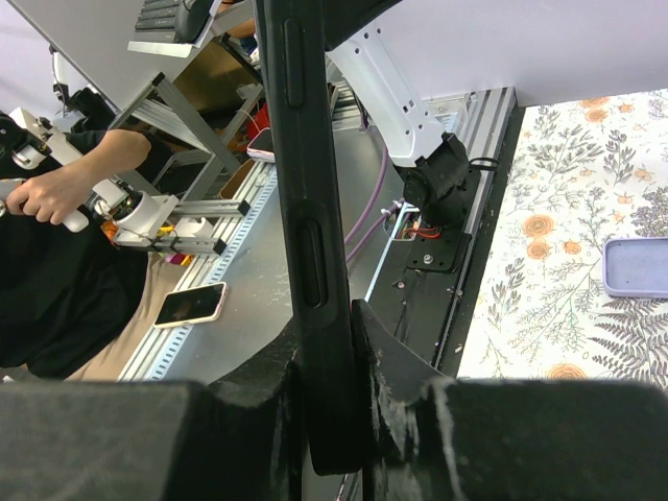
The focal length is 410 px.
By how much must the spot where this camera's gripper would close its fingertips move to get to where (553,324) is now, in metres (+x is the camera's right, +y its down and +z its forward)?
(0.251, 0.061, 0.320)

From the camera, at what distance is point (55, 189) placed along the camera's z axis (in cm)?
74.7

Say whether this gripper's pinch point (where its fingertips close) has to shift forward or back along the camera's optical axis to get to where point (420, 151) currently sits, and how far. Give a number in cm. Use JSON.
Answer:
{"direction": "forward", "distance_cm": 34.9}

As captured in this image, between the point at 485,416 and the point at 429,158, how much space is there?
508 millimetres

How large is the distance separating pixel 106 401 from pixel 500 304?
20.97 inches

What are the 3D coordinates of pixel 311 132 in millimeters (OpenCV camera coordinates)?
(-5, -22, 74)

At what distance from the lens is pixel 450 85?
79.7 cm

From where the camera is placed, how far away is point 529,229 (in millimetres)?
558

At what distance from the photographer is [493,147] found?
0.678 metres

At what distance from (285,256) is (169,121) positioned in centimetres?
201.4

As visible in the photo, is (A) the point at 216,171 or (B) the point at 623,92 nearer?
(B) the point at 623,92

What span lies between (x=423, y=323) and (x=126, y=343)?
676 mm

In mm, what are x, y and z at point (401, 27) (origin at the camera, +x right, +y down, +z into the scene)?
(115, -412, 736)

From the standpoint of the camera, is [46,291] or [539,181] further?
[46,291]

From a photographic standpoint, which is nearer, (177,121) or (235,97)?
(177,121)

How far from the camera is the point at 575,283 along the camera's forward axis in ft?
1.590

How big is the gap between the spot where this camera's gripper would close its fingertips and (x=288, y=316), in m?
0.529

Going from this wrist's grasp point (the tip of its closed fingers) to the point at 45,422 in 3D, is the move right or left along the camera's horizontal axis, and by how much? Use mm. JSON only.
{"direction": "left", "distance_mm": 21}

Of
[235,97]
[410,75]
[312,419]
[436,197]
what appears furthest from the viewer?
[235,97]

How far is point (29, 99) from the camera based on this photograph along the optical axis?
2624 mm

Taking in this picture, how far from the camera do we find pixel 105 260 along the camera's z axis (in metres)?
1.013

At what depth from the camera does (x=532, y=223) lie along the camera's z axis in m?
0.560

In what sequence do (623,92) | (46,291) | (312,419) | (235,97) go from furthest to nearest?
(235,97)
(46,291)
(623,92)
(312,419)

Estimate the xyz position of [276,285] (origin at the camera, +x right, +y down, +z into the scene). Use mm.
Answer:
(-110, 54, 724)

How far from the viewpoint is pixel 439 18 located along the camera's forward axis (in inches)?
27.36

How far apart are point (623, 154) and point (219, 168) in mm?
2266
